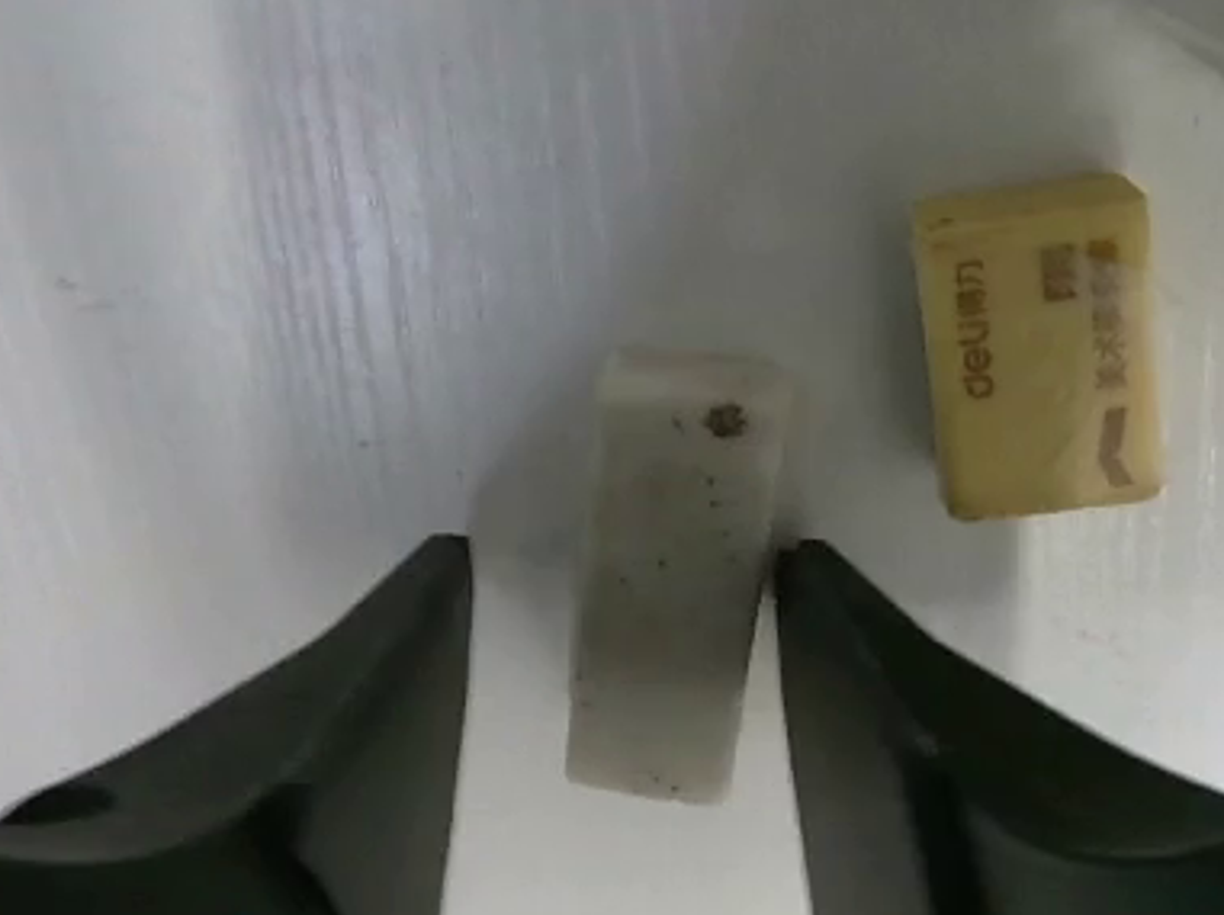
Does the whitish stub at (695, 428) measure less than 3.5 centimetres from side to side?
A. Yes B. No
A.
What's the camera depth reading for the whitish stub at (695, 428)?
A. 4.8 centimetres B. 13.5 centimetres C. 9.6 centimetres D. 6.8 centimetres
B.
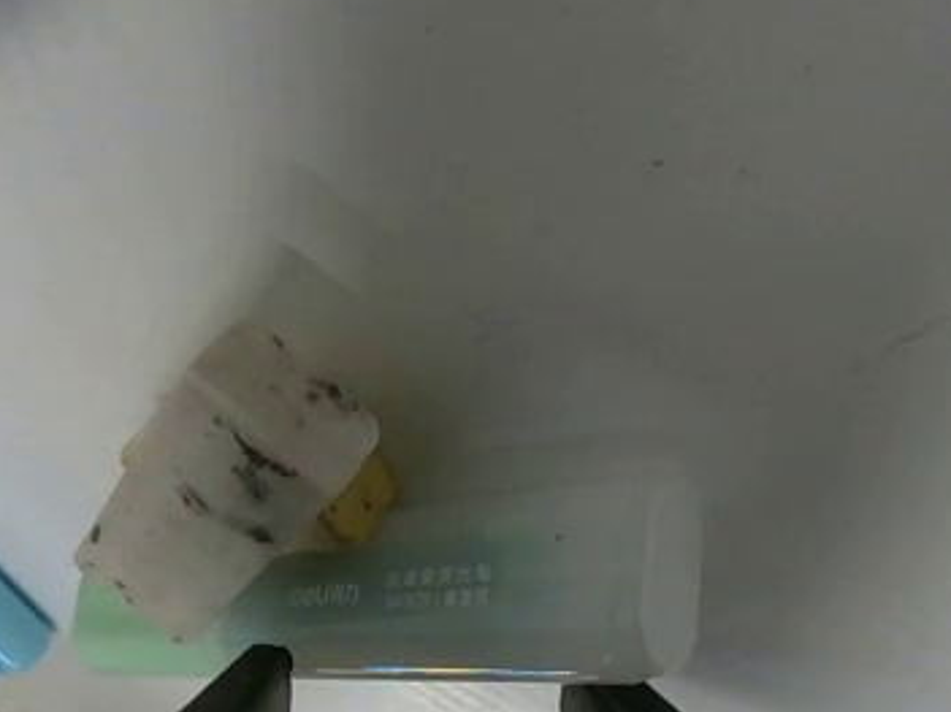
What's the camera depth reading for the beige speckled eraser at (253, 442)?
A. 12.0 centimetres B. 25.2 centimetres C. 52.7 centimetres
A.
